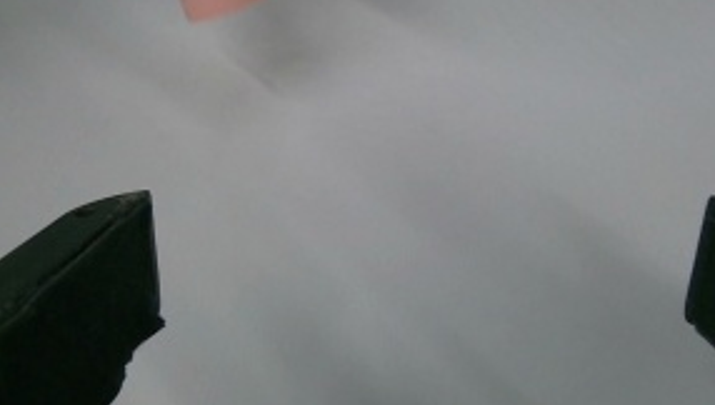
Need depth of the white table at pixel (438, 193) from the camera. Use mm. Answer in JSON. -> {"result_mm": 173}
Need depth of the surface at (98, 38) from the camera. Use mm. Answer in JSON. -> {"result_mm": 246}
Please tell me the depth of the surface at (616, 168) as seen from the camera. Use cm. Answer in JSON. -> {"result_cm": 17.0}
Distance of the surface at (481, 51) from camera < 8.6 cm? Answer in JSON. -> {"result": false}
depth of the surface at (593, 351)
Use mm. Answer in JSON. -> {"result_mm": 139}
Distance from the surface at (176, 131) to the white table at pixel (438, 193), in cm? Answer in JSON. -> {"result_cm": 10.2}
